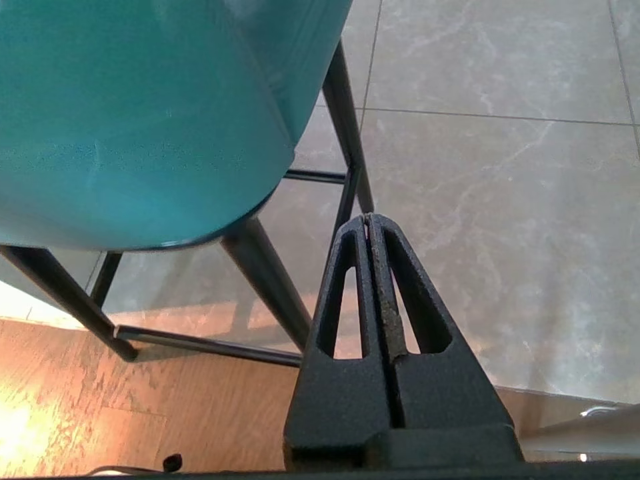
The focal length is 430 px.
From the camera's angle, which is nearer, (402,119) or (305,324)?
(305,324)

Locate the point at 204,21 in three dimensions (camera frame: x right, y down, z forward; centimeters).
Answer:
(-4.2, -7.9, 15.7)

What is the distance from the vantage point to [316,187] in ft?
3.18

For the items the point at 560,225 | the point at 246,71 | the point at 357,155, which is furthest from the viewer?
the point at 560,225

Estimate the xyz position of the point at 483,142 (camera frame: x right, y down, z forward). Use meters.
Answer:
(0.380, -0.227, 0.984)

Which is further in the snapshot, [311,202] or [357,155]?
[311,202]

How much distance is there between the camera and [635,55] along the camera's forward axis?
1061 millimetres

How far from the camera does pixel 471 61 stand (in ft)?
3.64

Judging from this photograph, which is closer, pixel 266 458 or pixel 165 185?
pixel 165 185

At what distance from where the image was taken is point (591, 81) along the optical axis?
1.04 meters

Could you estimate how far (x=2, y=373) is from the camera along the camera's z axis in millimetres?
833

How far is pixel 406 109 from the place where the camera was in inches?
41.62

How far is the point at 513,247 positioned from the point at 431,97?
0.45 metres

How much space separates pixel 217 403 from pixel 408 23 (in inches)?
43.14

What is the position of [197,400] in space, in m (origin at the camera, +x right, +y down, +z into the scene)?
(-0.220, 0.287, 0.771)

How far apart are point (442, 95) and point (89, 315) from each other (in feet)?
2.98

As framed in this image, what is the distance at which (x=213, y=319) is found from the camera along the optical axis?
0.84 metres

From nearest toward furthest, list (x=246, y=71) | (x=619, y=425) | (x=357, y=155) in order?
1. (x=246, y=71)
2. (x=619, y=425)
3. (x=357, y=155)

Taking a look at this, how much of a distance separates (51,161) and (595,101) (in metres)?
1.18

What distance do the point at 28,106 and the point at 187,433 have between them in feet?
2.38

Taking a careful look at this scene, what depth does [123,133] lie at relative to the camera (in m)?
0.17

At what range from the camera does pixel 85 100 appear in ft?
0.48

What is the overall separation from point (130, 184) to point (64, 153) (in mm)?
36
